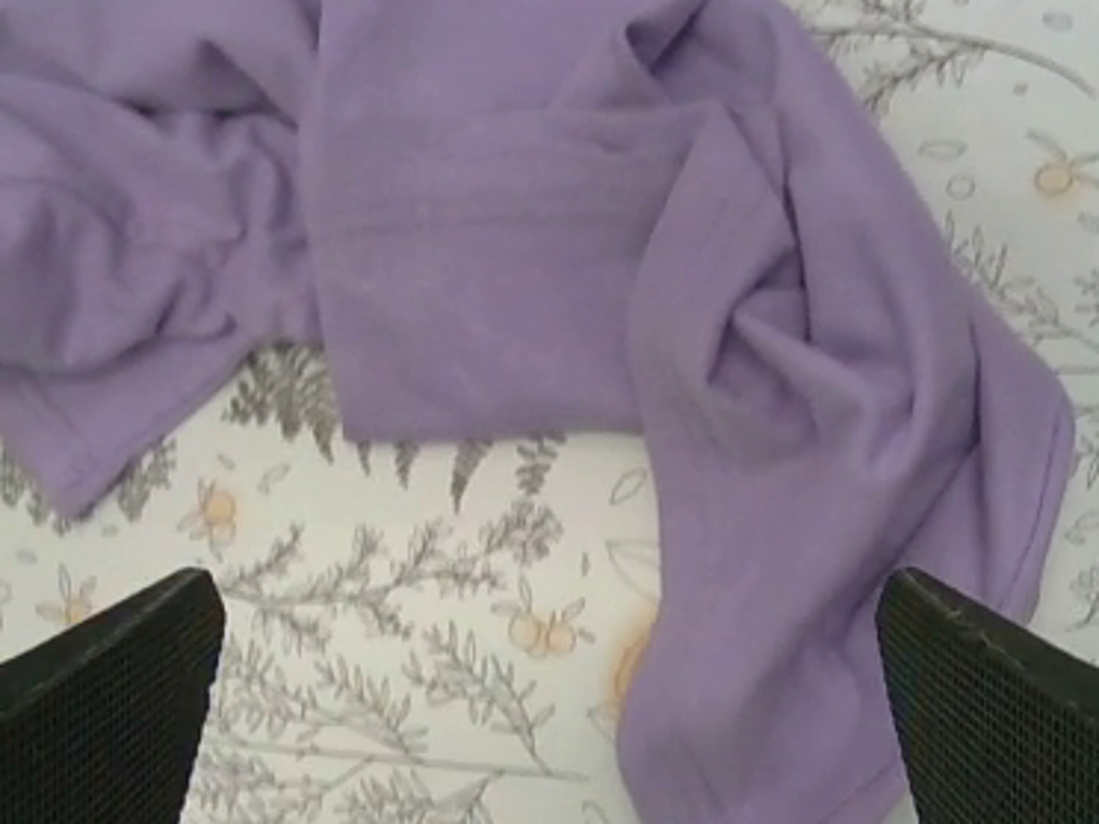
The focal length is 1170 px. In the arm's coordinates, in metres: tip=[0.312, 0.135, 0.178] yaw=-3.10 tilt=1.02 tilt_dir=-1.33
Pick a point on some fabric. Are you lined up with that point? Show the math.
Fabric: pixel (131, 72)
Going straight down, the gripper lands at: (725, 589)
Error right in the picture ≈ -0.171 m
Error up in the picture ≈ 0.149 m
Picture right, in the arm's axes = (cos(yaw), sin(yaw)) = (cos(-3.10), sin(-3.10)) = (-0.999, -0.042)
Picture up, in the arm's axes = (-sin(yaw), cos(yaw)) = (0.042, -0.999)
Move = error right × picture right + error up × picture up = -0.171 × (-0.999, -0.042) + 0.149 × (0.042, -0.999) = (0.177, -0.142) m
New position = tip + move = (0.312, 0.135) + (0.177, -0.142) = (0.489, -0.007) m
Length of the move = √(0.177² + (-0.142)²) = 0.227 m
Lined up (within 0.02 m)? 0.227 ≥ 0.02, so no
